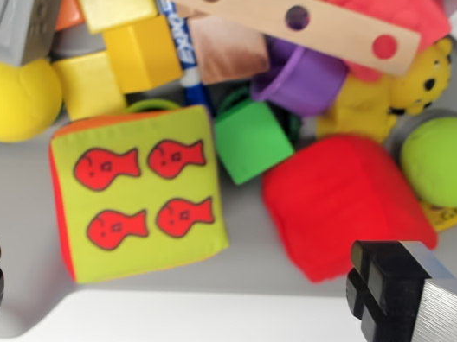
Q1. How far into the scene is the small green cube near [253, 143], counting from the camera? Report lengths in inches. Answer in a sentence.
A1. Looking through the camera, the small green cube near [253, 143] is about 11.4in away.

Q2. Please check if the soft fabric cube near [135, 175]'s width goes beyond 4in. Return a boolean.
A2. False

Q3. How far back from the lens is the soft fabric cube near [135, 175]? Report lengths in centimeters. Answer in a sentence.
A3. Measured from the camera, the soft fabric cube near [135, 175] is 20.9cm away.

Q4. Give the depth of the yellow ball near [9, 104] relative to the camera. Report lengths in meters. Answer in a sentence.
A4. Along the camera's viewing axis, the yellow ball near [9, 104] is 0.253m out.

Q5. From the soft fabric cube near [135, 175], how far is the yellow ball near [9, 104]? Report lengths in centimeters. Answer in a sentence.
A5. From the soft fabric cube near [135, 175] to the yellow ball near [9, 104] it is 9.7cm.

